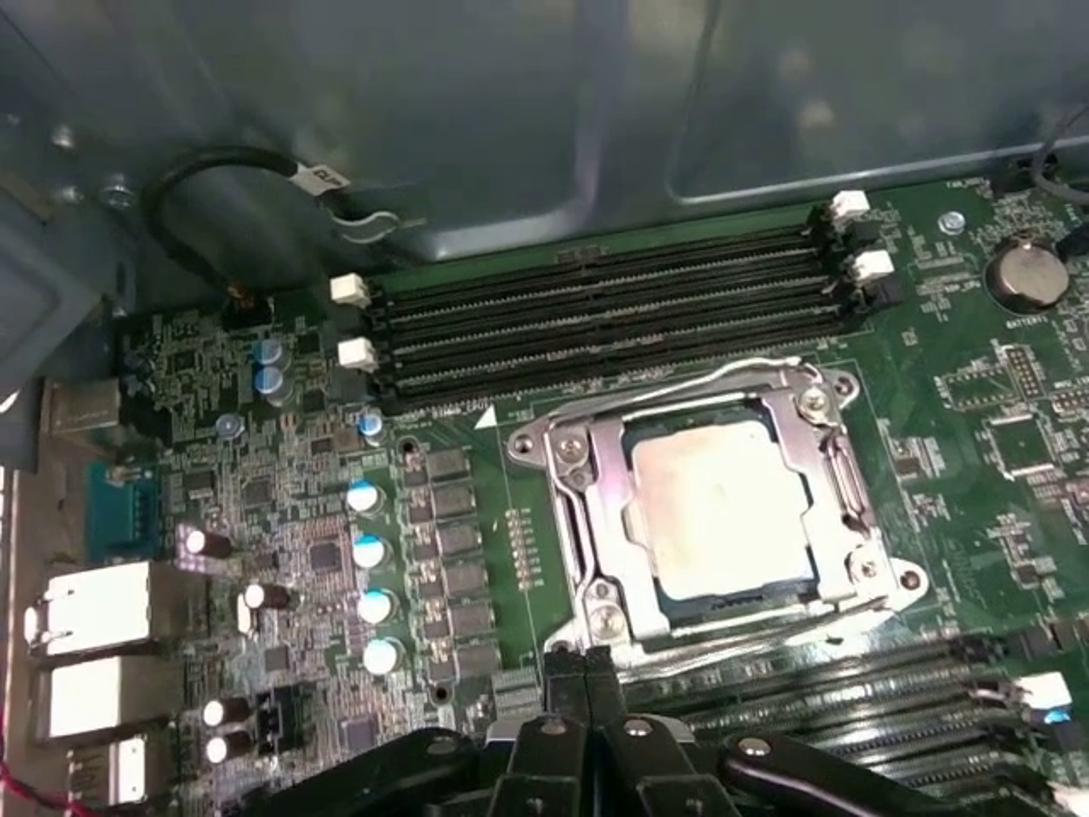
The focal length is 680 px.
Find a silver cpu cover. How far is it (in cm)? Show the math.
Pixel: (720, 531)
Edge pixels: (563, 549), (862, 482)
Apparent span = √((862 − 563)² + (549 − 482)²) = 306 px
Real span ≈ 8.3 cm
Depth = focal length × real span / apparent span = 680 × 8.3 / 306 = 18.4 cm
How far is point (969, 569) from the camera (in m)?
0.18
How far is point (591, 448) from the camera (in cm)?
18.5
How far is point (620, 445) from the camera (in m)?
0.18
